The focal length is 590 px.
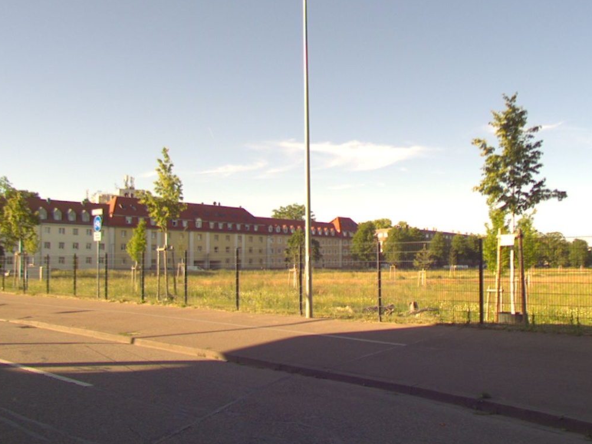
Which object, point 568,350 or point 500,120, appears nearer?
point 568,350

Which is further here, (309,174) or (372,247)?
(309,174)

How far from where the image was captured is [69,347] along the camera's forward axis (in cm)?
1177

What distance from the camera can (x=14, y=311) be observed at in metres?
20.7

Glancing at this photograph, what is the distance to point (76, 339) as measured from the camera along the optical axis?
13.2 m

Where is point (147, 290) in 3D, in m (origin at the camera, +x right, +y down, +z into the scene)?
(-11.73, 5.31, 46.89)

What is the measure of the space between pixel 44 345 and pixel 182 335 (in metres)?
2.73

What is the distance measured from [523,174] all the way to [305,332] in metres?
5.78

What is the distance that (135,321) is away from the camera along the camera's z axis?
15.6 m

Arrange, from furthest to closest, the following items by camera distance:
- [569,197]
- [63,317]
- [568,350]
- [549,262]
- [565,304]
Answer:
[565,304], [63,317], [569,197], [549,262], [568,350]

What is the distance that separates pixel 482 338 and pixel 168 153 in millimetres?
15236

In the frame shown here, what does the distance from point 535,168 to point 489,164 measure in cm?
106

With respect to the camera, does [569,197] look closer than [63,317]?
Yes

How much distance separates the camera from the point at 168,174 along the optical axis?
74.9ft

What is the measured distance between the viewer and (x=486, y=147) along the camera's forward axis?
1290 centimetres

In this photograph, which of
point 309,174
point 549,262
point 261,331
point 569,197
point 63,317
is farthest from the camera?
point 63,317

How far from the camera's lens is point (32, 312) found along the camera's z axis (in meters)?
19.7

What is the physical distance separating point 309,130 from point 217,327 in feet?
17.1

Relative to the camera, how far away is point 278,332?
12.5 metres

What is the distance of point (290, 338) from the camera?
1174cm

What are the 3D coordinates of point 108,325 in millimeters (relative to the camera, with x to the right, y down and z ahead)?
(-4747, 2550, 14980)

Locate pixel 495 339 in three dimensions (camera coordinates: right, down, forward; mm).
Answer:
(3605, 2050, 10411)

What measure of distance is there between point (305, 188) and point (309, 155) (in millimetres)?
811
